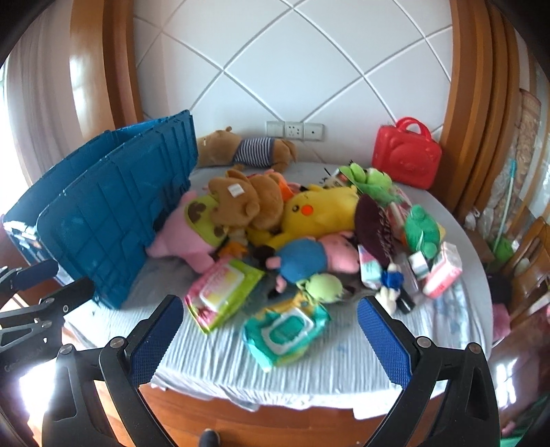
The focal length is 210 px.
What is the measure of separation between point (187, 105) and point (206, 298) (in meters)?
0.88

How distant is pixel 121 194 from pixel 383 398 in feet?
2.21

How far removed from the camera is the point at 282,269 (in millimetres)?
422

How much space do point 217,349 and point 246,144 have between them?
0.74m

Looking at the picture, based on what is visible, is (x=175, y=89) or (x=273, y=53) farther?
(x=175, y=89)

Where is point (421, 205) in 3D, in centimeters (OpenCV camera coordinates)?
(60.1, -11.4, 68.6)

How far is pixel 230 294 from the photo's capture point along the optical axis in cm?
39.1

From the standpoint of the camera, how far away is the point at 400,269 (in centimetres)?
37.6

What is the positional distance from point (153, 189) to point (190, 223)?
12.5cm

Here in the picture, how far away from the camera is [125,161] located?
1.078 ft

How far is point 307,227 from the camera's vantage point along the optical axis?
0.47m

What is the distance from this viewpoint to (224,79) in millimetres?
721

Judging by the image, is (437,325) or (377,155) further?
(377,155)

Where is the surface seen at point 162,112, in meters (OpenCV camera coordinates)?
(-0.540, -0.598, 0.821)

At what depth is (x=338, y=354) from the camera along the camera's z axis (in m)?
0.33

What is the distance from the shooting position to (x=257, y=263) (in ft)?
1.54

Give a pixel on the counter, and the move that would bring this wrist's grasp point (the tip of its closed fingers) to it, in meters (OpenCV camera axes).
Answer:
(241, 364), offset (-0.055, 0.199, 0.197)
